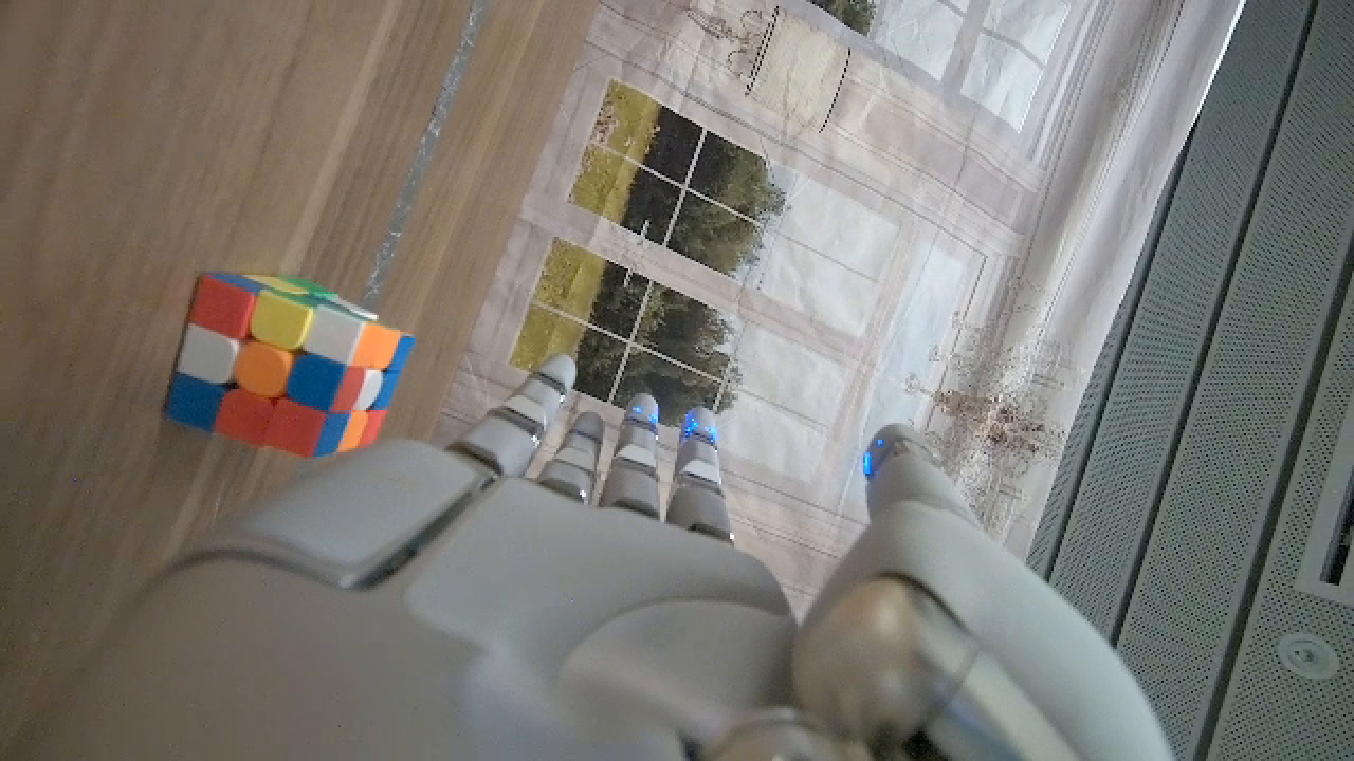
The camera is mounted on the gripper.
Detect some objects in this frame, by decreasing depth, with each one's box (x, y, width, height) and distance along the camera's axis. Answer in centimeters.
1. grey perforated metal panel: [1049, 2, 258, 639]; 129.5 cm
2. printed window backdrop curtain: [438, 0, 802, 611]; 62.1 cm
3. colorful rubik's cube: [165, 273, 248, 184]; 18.4 cm

